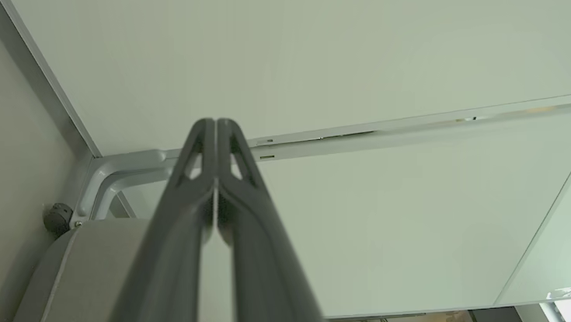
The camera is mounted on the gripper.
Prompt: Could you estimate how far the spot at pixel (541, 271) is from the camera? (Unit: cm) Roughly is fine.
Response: 139 cm.

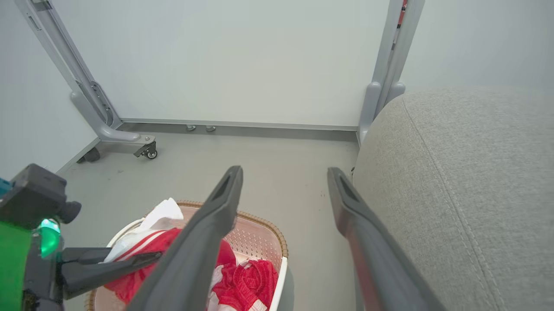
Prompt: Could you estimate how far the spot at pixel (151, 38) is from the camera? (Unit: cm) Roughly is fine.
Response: 62 cm.

